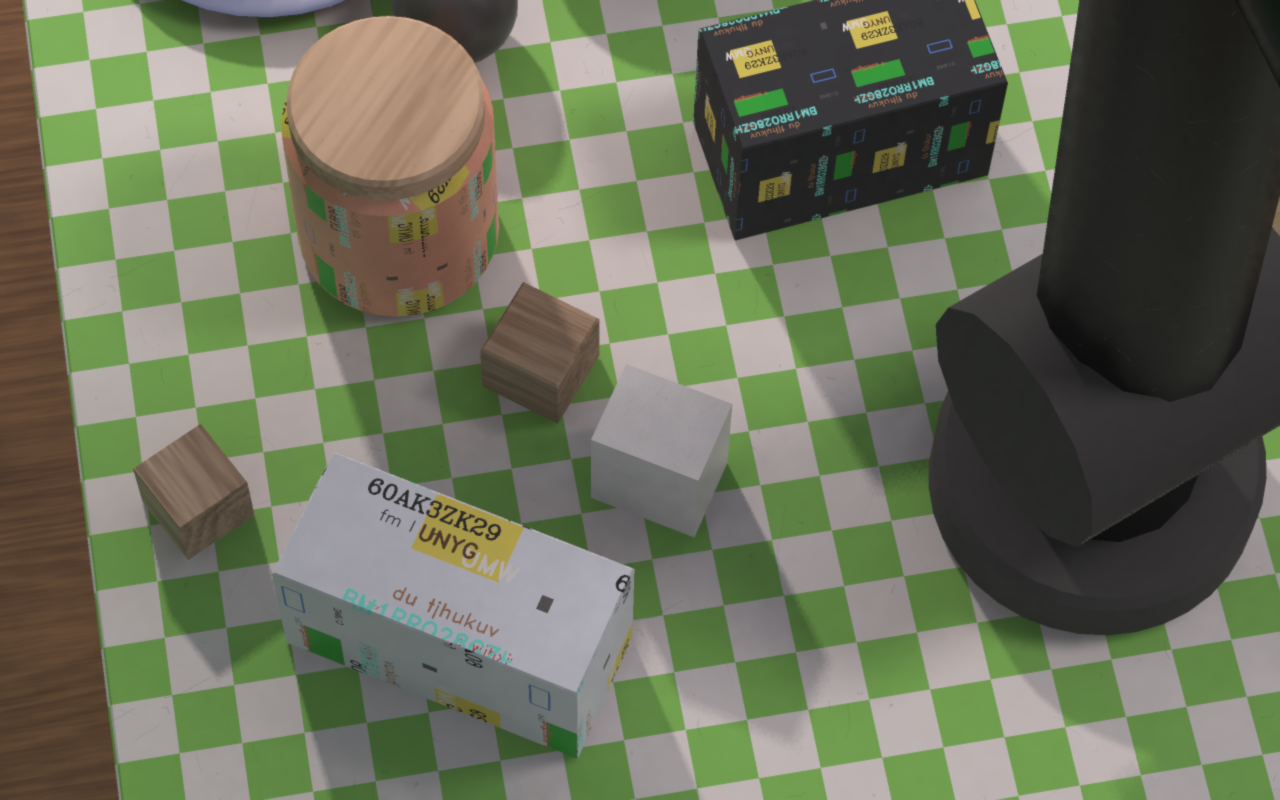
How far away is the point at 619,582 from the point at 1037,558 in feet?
0.59

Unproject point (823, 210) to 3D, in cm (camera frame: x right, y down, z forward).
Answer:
(8.1, -8.4, 152.7)

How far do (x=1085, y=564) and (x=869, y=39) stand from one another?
0.800ft

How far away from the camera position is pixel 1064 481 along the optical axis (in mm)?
1332

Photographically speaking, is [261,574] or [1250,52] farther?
[261,574]

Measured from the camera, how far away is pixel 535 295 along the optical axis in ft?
4.83

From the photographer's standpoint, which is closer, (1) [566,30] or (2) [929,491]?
(2) [929,491]

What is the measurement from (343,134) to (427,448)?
0.491 feet

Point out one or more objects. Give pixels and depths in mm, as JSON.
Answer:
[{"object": "block", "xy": [540, 352], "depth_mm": 1462}]

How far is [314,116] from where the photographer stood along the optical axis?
1.42 m

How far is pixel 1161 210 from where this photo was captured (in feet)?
3.93

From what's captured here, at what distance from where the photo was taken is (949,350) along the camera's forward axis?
4.506ft

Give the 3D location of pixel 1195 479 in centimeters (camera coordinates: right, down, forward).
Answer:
(22.8, 3.3, 141.9)

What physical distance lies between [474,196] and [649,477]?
0.456ft

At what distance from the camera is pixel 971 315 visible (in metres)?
1.33

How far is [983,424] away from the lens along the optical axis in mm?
1381

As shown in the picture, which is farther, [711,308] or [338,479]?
[711,308]

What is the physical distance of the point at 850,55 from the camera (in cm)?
147.5
